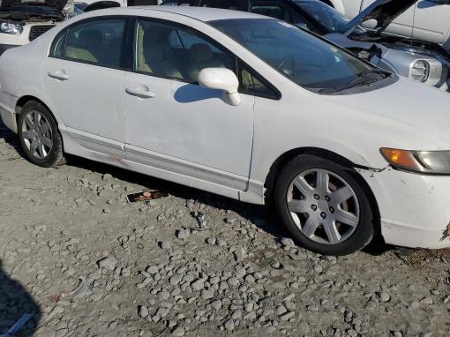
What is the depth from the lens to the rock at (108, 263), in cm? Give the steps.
Opposite edges: (97, 263), (116, 263)
Actual size across the line of sight ≈ 12.4 cm
Size in pixels = 116 - 97 = 19 px
Focal length ≈ 460 px
Distance from the camera = focal length × actual size / size in pixels = 460 × 12.4 / 19 = 300.2 cm
